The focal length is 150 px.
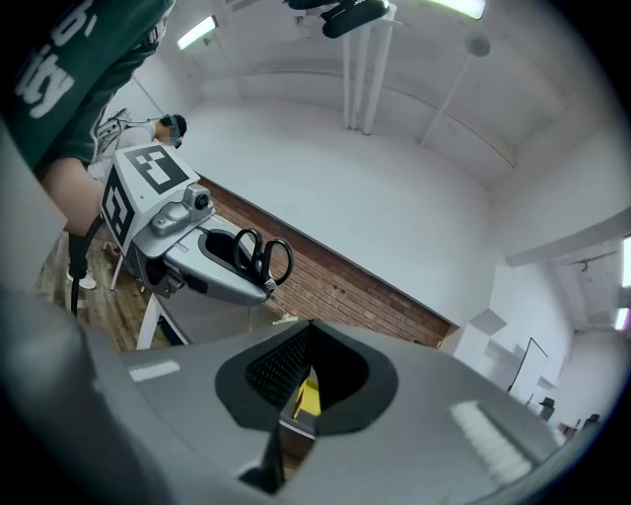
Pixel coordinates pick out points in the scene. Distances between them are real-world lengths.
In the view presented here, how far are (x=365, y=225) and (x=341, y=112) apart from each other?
1647 mm

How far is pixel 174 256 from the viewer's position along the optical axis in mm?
105

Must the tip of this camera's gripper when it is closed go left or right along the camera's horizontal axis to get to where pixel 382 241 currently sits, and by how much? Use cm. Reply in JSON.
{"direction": "right", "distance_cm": 56.1}

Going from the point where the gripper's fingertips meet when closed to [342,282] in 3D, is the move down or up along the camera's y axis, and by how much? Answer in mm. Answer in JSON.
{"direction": "down", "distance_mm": 234}

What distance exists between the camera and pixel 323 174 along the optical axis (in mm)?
1326

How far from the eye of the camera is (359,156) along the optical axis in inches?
53.32

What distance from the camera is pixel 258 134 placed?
1.551 m

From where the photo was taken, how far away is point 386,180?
1266 mm

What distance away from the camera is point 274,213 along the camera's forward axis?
126.8 centimetres

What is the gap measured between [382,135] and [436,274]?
5.267 feet

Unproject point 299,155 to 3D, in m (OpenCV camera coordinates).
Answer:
(-0.146, -0.968, 1.406)

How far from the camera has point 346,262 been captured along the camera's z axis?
1256 millimetres

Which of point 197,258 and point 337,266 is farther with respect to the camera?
point 337,266

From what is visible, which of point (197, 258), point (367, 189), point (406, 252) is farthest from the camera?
point (367, 189)

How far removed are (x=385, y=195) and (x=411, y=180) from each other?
38.2 cm

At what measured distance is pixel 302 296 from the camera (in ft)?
4.001

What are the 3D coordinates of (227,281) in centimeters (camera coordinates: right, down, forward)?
(-8.0, 3.1, 12.6)

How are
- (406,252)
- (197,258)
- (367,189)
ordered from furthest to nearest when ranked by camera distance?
(367,189) > (406,252) > (197,258)

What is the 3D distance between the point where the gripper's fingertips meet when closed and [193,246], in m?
0.128

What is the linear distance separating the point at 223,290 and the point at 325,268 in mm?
1157

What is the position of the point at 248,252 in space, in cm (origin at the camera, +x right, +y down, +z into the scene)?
(-7.6, 0.6, 17.0)

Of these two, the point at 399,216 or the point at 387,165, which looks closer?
the point at 399,216

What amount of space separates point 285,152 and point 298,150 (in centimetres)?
14.0

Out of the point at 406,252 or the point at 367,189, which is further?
the point at 367,189

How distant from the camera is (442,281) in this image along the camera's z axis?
102.3 cm

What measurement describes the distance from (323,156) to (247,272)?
157.2 cm

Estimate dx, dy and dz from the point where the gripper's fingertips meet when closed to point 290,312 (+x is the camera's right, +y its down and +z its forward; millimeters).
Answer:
(-186, 485, 1088)
